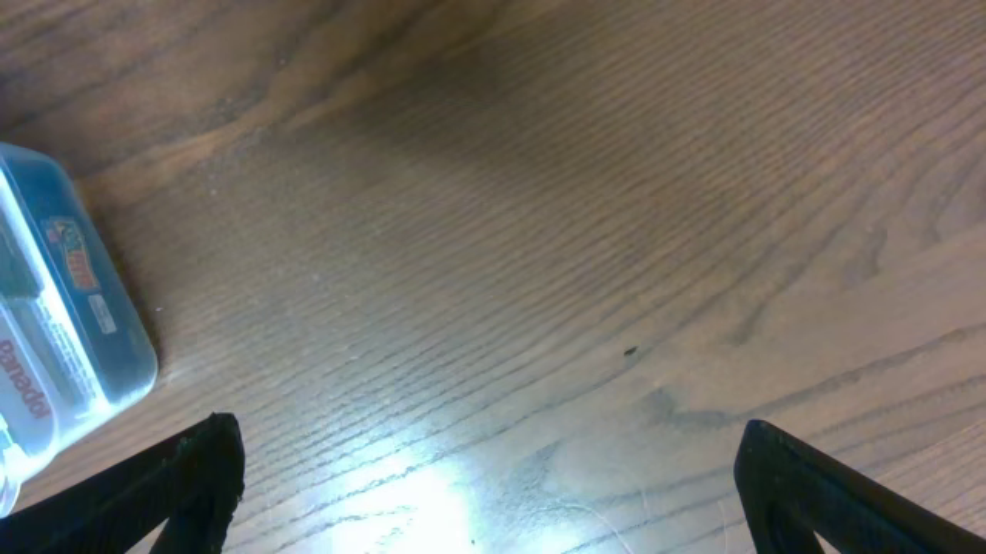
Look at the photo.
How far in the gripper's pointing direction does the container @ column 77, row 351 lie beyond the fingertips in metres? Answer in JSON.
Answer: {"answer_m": 0.082}
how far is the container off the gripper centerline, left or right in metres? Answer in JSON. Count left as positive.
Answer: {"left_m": 0.153}
